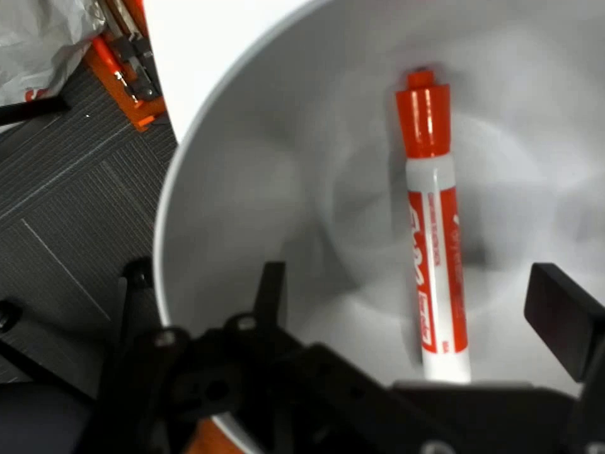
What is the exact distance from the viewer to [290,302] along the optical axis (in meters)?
0.178

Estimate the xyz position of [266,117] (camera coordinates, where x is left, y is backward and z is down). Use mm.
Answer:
(10, -128, -30)

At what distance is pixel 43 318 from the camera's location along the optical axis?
110.9 centimetres

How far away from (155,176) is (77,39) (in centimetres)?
28.0

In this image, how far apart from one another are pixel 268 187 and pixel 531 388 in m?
0.096

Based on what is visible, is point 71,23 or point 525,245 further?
point 71,23

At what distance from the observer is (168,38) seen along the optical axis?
167 mm

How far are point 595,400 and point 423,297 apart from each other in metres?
0.098

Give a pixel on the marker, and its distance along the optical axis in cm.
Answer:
(435, 239), 16.5 cm

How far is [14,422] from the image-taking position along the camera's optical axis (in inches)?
25.82

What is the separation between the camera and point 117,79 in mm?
887

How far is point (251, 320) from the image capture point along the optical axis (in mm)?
119

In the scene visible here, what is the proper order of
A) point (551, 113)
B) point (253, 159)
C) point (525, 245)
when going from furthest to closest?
1. point (525, 245)
2. point (551, 113)
3. point (253, 159)

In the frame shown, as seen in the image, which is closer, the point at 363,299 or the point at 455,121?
the point at 455,121

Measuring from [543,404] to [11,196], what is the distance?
1.139 metres

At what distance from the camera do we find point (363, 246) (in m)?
0.193

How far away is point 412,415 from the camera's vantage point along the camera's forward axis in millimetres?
76

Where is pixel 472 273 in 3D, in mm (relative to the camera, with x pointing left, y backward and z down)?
(-73, -196, 20)
